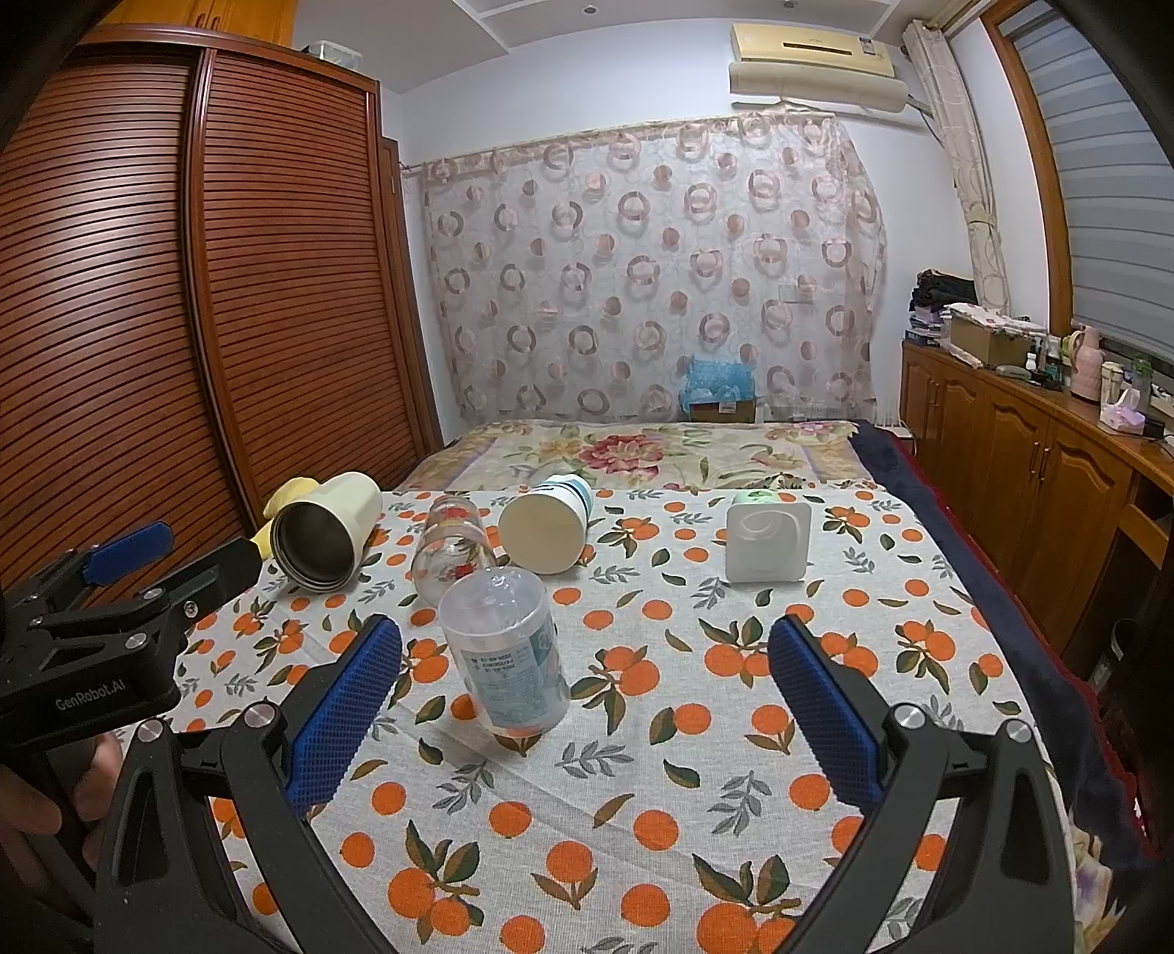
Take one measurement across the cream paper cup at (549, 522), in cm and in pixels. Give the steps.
Actual size ~ 6.9 cm
Opposite edges: (531, 489), (573, 564)
Size in the image = sqrt((573 - 531)**2 + (564 - 489)**2) = 86 px
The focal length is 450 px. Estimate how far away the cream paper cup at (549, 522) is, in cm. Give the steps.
Distance from the camera = focal length * actual size / size in the image = 450 * 6.9 / 86 = 36.1 cm
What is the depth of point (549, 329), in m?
2.171
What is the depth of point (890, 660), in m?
0.225
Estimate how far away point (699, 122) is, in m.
1.536
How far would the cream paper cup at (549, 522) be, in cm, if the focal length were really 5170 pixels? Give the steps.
Distance from the camera = focal length * actual size / size in the image = 5170 * 6.9 / 86 = 414.8 cm
